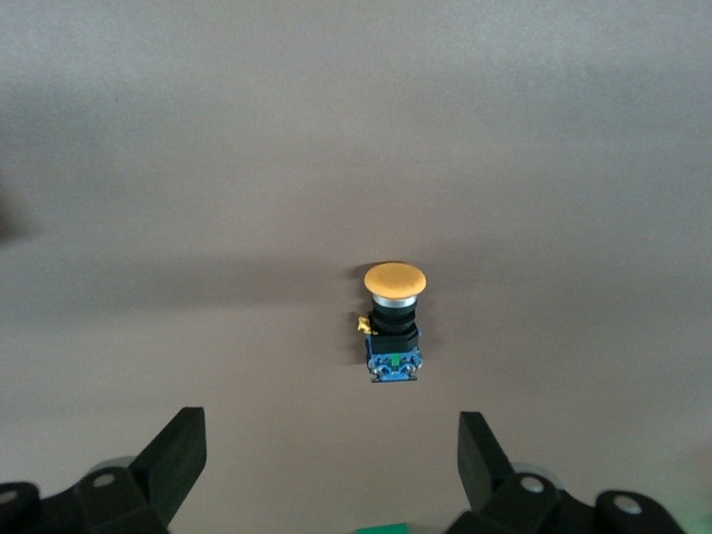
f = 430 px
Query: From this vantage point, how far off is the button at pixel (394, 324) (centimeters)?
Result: 27.5
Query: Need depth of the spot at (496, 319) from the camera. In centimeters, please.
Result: 31.3
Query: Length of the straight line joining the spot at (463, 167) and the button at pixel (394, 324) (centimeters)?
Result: 10.6
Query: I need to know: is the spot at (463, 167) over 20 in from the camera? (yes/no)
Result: no
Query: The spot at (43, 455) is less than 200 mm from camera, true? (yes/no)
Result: no
